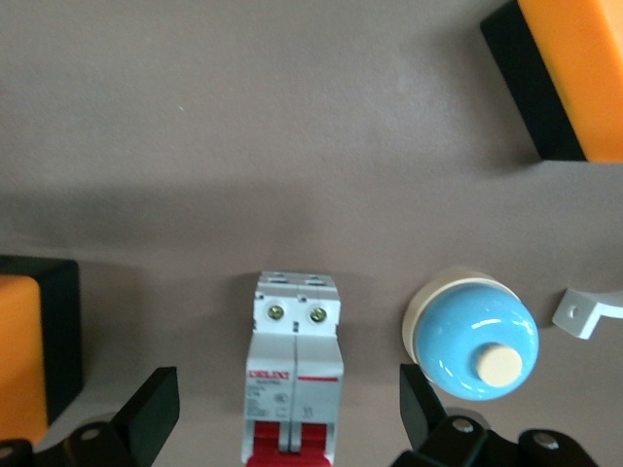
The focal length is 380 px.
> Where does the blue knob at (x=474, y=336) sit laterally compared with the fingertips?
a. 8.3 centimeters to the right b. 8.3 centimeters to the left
a
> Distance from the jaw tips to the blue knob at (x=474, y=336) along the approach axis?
0.6 centimeters
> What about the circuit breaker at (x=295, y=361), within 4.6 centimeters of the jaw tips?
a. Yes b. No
a
